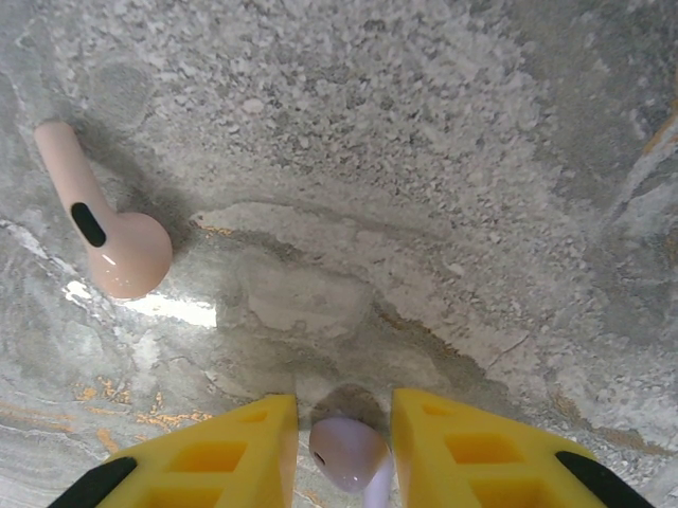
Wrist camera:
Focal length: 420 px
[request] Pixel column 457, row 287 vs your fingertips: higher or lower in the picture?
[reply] Higher.
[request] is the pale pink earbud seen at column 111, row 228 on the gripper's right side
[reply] no
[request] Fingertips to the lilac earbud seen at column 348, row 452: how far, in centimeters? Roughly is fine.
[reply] 1 centimeter.
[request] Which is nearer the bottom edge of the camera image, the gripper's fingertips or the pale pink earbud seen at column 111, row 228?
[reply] The gripper's fingertips.
